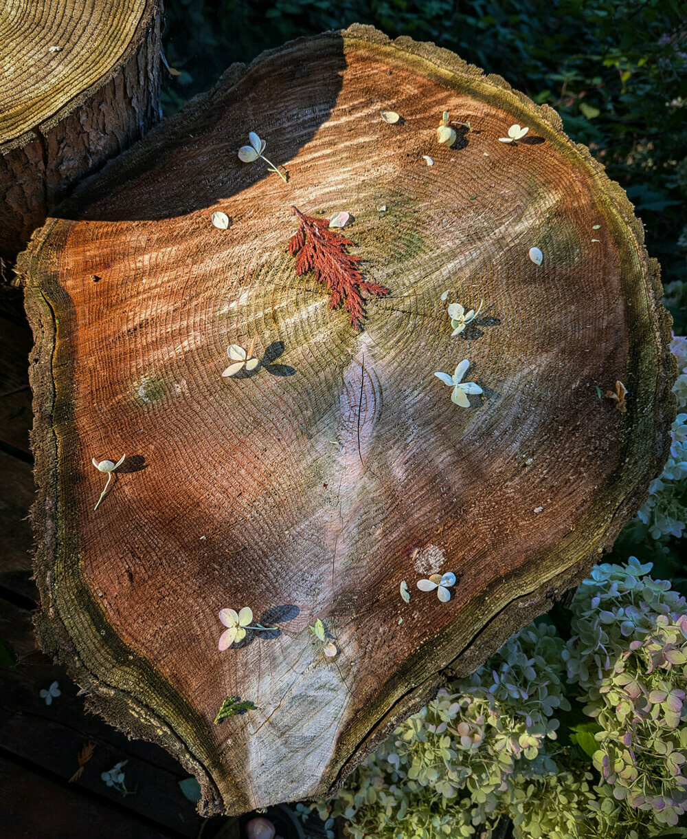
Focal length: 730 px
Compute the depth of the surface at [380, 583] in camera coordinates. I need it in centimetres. 36.5 centimetres from the camera.
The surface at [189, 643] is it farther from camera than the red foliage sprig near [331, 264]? No
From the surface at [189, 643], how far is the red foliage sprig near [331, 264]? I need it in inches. Somewhere around 8.4 inches.
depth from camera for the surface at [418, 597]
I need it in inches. 14.2 inches, roughly.
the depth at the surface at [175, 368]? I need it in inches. About 15.8 inches.
